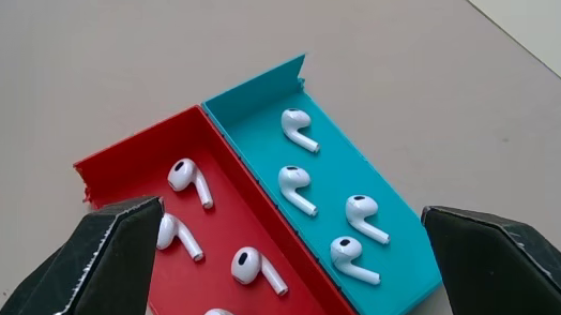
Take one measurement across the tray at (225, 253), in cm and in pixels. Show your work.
Actual span ≈ 7.8 cm
Edges: (152, 309), (278, 213)
Apparent span = √((278 - 152)² + (309 - 213)²) = 158 px
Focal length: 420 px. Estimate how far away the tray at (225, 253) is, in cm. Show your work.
Distance from the camera = focal length · actual span / apparent span = 420 · 7.8 / 158 = 20.7 cm
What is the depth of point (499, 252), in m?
0.074
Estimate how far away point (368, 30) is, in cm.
30.7
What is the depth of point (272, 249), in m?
0.224
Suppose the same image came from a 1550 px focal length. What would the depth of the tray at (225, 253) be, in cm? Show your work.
Distance from the camera = focal length · actual span / apparent span = 1550 · 7.8 / 158 = 76.5 cm
